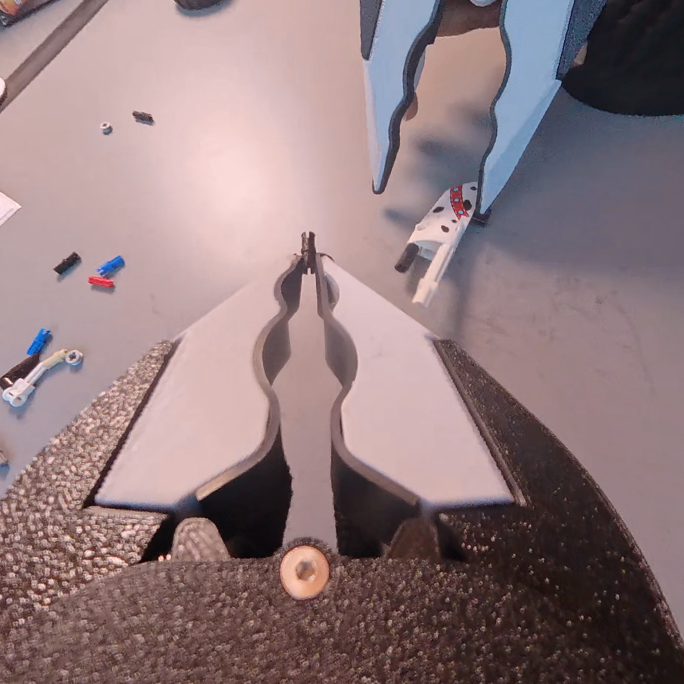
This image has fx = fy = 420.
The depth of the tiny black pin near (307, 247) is fifteen centimetres.
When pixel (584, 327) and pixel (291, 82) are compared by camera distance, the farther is pixel (291, 82).
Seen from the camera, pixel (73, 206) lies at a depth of twenty-six centimetres.
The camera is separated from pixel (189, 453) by seven centimetres.
